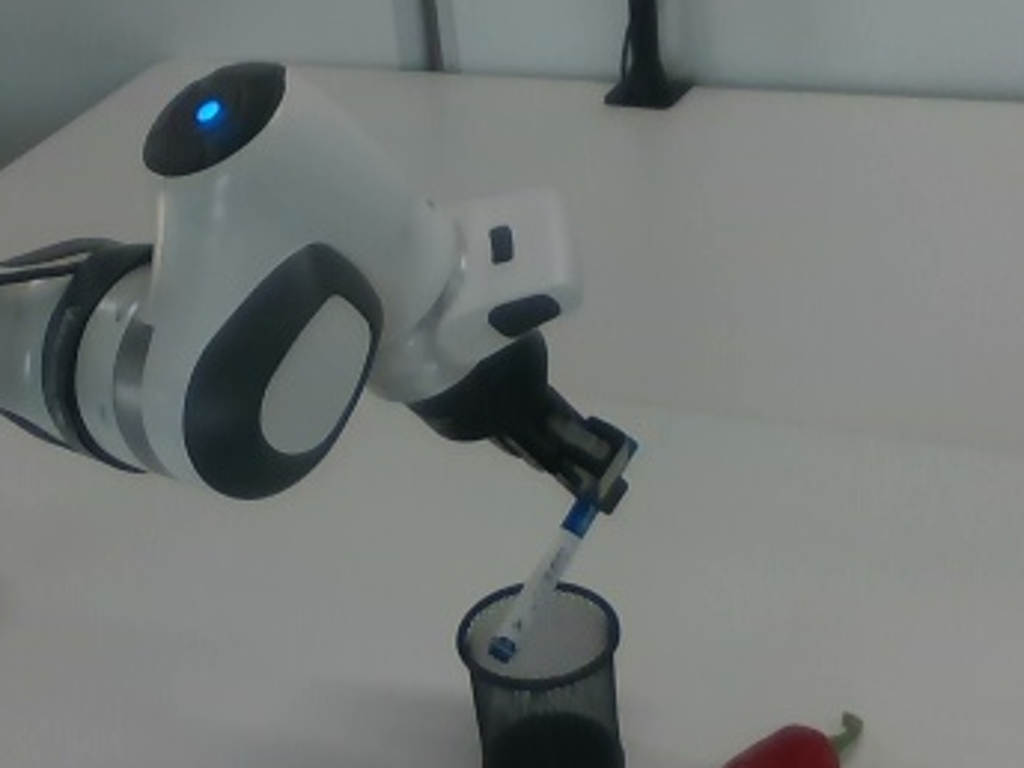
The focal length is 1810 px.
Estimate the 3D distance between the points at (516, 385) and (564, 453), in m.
0.081
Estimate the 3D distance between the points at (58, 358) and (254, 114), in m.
0.143
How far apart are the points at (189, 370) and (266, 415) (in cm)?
3.7
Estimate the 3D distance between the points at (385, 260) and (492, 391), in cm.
11.0
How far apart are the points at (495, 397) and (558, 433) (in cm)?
4.8
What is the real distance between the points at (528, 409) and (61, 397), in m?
0.234
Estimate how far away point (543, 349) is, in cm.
89.7
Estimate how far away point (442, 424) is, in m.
0.891
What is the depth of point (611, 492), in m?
0.983
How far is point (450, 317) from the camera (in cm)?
82.0
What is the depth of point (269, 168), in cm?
73.8
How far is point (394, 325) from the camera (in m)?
0.815
